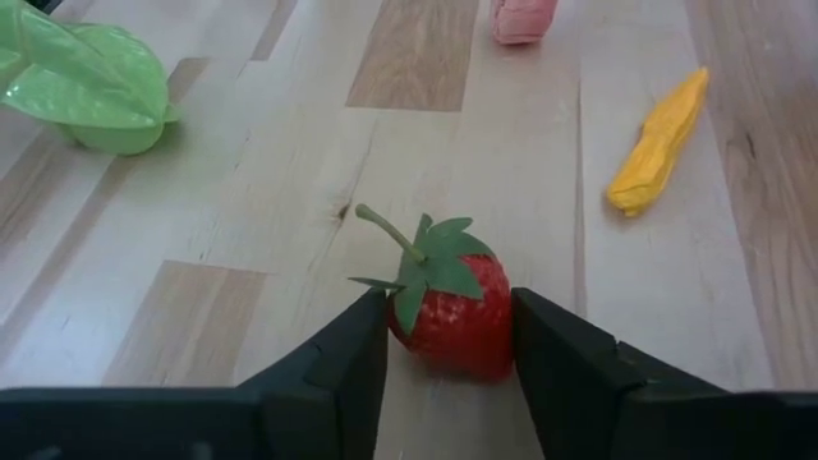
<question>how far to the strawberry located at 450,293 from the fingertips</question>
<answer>12mm</answer>
